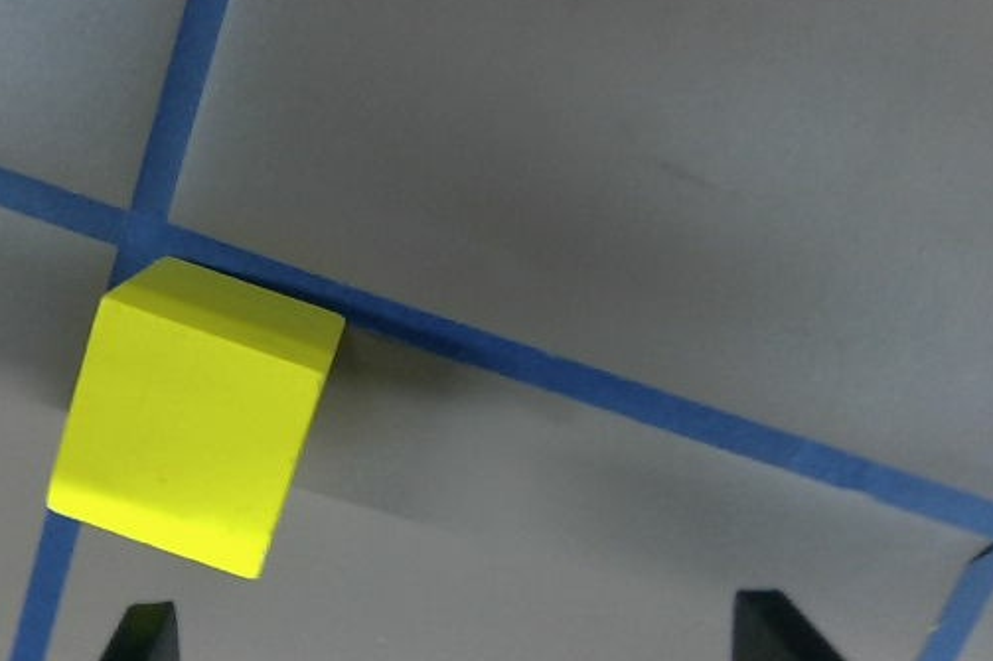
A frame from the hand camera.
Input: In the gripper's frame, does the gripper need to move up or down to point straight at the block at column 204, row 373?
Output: up
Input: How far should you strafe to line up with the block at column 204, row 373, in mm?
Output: 49 mm to the left
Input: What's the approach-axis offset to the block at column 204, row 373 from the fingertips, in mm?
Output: 33 mm
